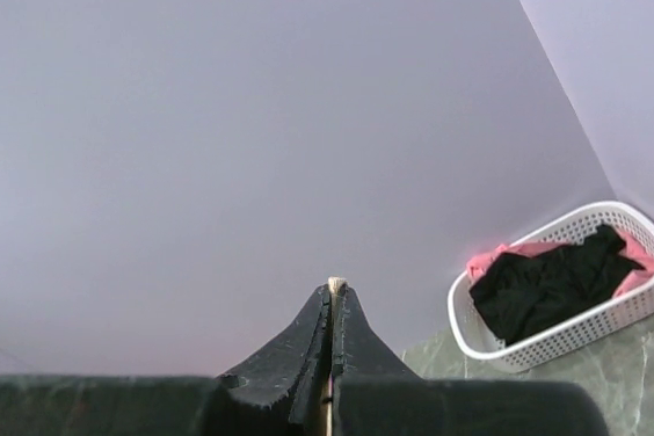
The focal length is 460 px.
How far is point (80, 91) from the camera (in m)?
0.697
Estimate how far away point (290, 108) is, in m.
0.729
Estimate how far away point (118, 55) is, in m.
0.675
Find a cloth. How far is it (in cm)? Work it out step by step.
Location: (523, 296)
Edge pixels: (479, 312), (625, 242)
Size in the image = sqrt((625 - 479)^2 + (312 - 242)^2) = 162 px
Physical size ≈ 27.9 cm
Depth = focal length * physical size / size in the image = 460 * 27.9 / 162 = 79.2 cm
